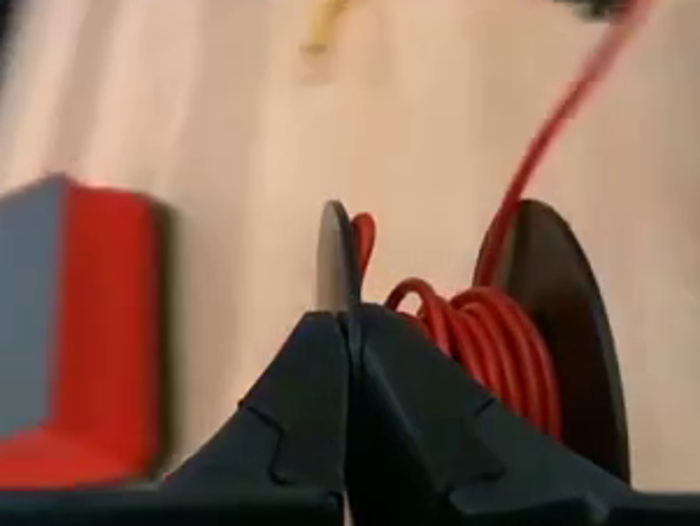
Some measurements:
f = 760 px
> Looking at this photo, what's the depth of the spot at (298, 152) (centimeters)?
about 28.5 cm
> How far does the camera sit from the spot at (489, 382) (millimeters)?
about 110 mm
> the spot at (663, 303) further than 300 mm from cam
no
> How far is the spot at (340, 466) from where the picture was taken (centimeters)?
about 6.4 cm
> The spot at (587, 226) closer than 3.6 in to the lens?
no
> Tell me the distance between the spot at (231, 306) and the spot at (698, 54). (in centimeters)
about 17.3 cm
